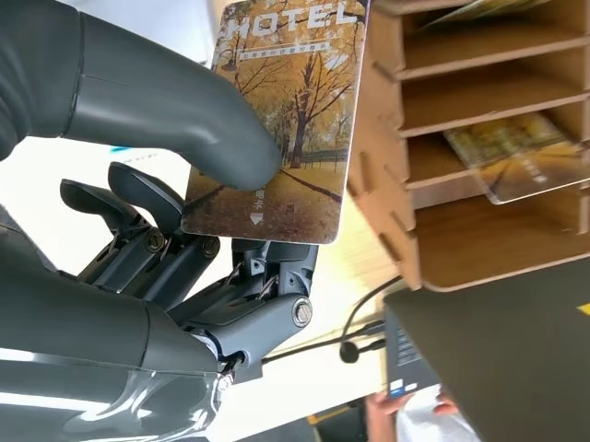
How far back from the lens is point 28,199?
Roughly 27.3 centimetres from the viewpoint.
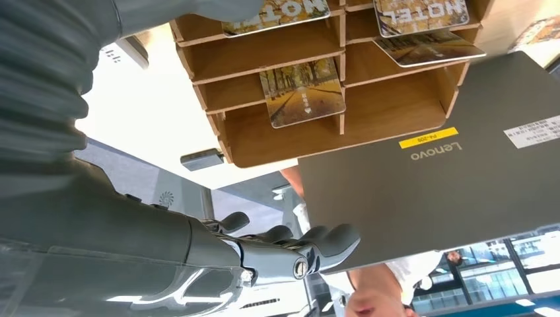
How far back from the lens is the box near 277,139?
Roughly 27.3 centimetres from the viewpoint.
